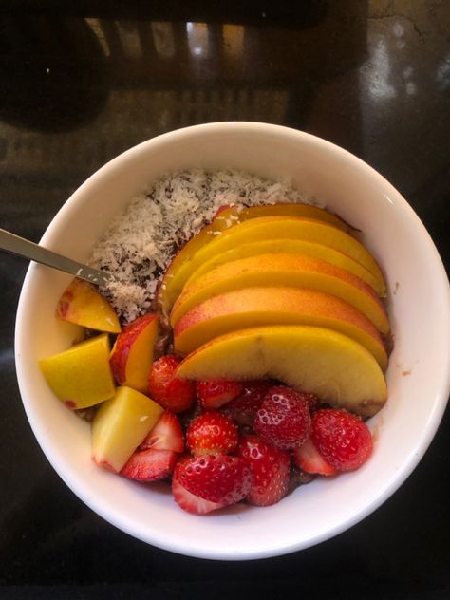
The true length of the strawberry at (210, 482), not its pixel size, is 28 mm.
